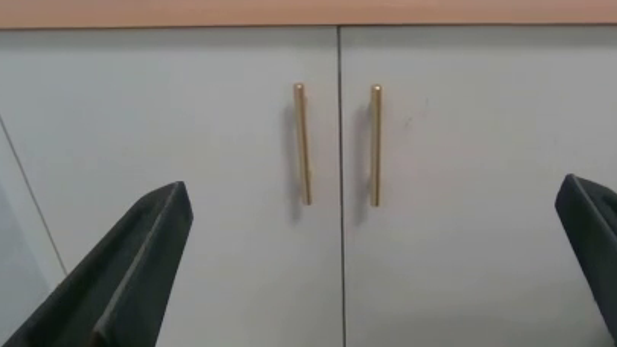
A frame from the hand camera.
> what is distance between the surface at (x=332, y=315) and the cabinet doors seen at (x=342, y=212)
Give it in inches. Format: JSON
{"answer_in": 7.5}
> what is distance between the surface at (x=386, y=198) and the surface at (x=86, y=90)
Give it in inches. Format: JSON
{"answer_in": 14.6}
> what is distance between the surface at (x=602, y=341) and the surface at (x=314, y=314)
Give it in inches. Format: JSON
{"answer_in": 17.4}
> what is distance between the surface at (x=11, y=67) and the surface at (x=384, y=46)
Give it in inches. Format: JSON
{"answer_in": 16.3}
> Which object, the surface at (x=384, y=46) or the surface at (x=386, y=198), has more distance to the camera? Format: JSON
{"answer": "surface at (x=386, y=198)"}
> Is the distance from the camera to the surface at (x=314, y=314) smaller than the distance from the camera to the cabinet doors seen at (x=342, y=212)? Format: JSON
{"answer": false}
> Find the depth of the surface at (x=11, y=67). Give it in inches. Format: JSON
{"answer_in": 23.1}
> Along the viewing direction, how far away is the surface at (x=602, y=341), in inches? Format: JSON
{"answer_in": 27.9}
